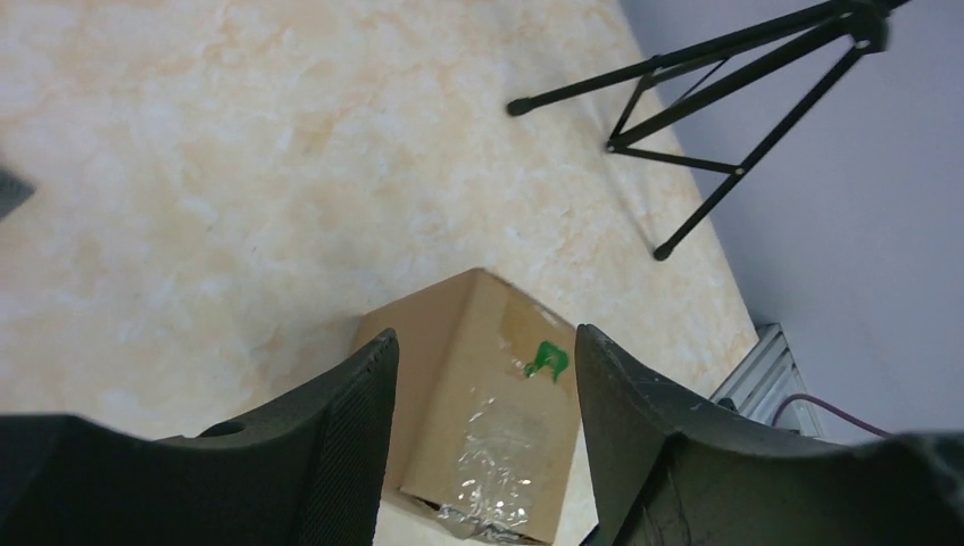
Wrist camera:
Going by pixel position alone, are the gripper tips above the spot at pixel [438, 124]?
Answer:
no
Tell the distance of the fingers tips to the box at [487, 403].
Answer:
10.4 cm
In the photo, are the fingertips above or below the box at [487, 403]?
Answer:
above
